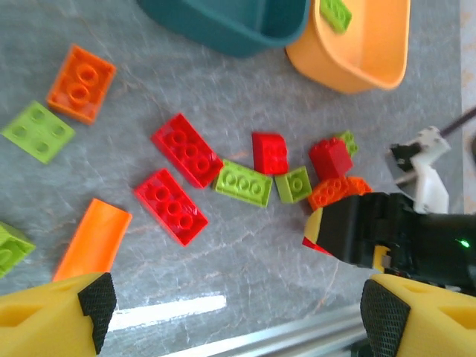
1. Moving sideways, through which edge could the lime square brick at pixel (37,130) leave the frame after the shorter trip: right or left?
left
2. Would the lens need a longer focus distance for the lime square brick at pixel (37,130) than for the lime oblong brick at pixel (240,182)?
no
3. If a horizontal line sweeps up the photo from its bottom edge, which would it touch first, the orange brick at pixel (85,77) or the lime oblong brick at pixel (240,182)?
the lime oblong brick
